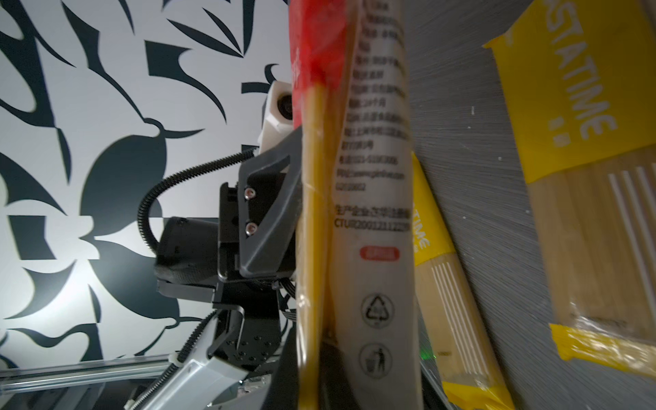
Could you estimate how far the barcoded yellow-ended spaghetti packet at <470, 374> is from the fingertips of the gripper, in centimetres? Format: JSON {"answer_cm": 25}
